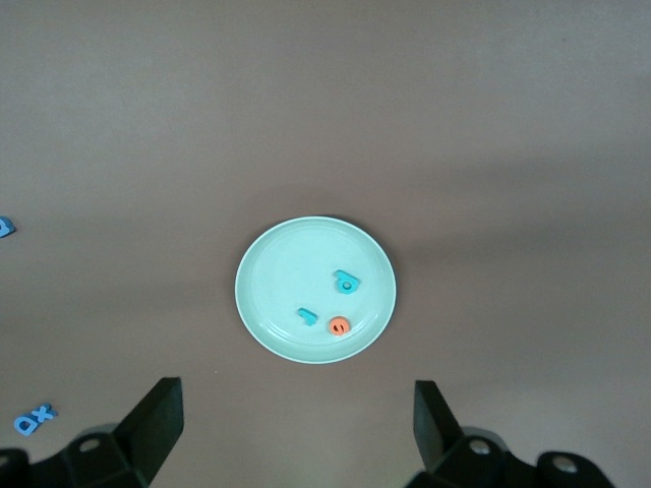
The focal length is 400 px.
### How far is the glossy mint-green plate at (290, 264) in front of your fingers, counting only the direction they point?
Roughly 13 inches ahead of the tips.

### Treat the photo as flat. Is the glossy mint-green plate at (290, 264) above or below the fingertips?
The glossy mint-green plate at (290, 264) appears above the fingertips in the photo.

